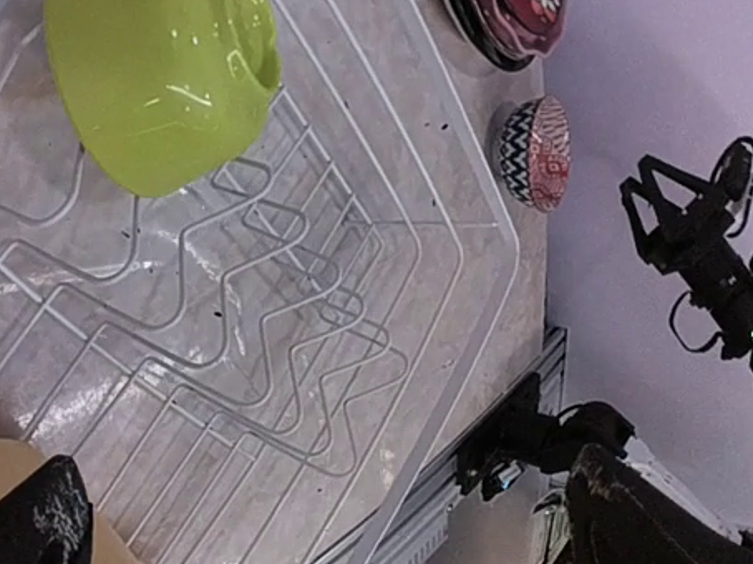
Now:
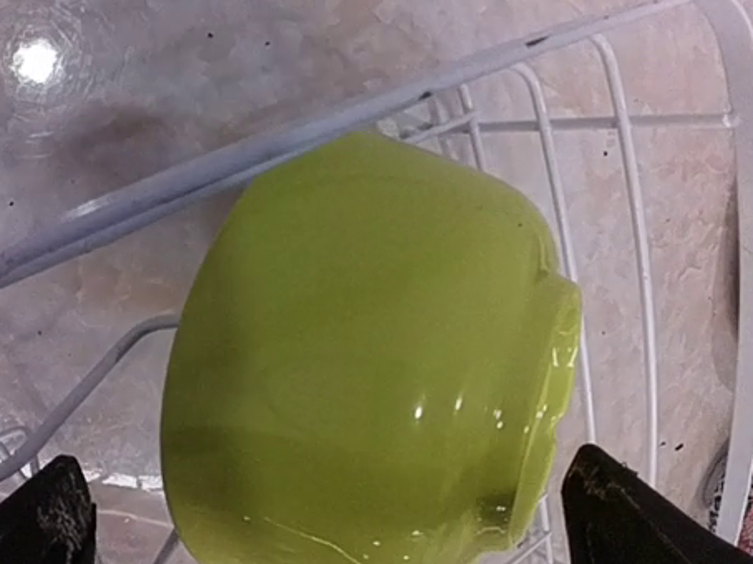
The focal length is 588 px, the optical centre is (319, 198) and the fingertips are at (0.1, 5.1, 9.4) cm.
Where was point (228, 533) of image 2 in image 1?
[105, 103]
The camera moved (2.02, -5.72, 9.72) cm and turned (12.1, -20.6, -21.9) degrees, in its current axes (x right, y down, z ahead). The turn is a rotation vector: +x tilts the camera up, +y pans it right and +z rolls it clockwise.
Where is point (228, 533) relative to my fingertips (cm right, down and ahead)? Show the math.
Match in image 1: (105, 103)
Lens distortion: too large to triangulate
Depth ≈ 8.8 cm
Right of the camera ≈ -1.6 cm
Down from the camera ≈ 5.7 cm
From the fingertips = (right, down, depth) − fingertips = (-1.6, 5.7, 8.8) − (0.1, 5.1, 9.4) = (-1.7, 0.6, -0.6) cm
Is that point where the fingertips would close? yes
